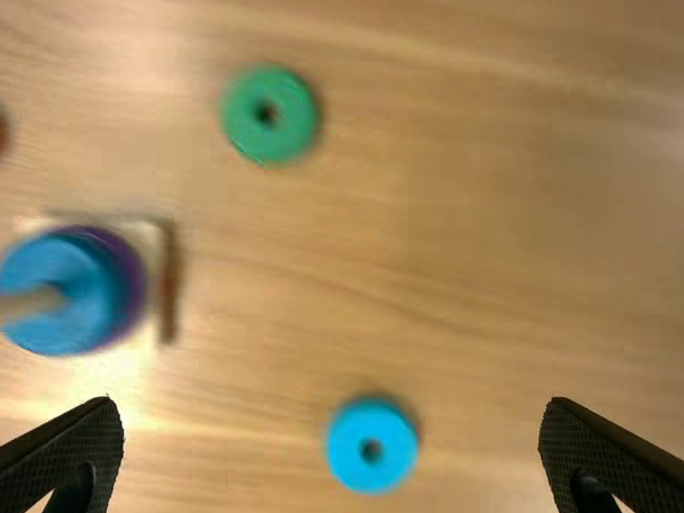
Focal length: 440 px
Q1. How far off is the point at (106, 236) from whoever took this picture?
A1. 24.3 centimeters

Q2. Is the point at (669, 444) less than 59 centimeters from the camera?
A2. yes

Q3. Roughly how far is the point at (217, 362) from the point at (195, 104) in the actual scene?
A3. 17.0 centimeters

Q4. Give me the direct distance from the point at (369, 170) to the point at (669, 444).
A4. 29.9 centimeters

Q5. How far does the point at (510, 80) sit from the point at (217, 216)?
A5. 21.3 centimeters

